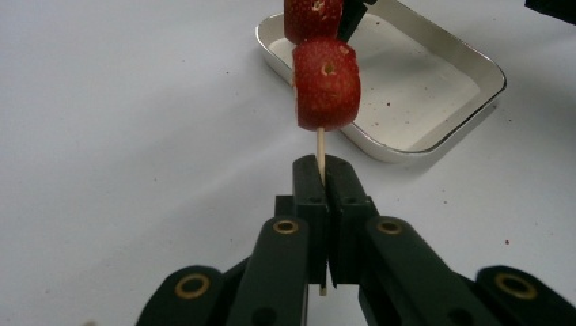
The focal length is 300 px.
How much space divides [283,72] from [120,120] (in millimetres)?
104

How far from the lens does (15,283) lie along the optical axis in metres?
0.12

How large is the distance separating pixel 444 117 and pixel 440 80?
0.04 meters

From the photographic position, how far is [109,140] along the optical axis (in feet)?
0.53

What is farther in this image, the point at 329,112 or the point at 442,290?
the point at 329,112

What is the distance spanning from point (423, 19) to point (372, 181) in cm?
17.2

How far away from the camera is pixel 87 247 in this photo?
0.420ft

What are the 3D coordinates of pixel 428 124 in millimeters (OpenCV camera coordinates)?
(96, -27, 200)

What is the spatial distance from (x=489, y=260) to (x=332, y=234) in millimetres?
120

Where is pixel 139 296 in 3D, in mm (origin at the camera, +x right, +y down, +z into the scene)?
(-61, 55, 120)

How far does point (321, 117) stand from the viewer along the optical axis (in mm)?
91

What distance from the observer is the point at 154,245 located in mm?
133

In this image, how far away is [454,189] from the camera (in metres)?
0.17

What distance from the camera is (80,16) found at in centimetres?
21.8

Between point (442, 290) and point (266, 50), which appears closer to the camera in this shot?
point (442, 290)

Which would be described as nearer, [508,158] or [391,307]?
[391,307]

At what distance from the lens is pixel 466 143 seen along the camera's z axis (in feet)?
0.65
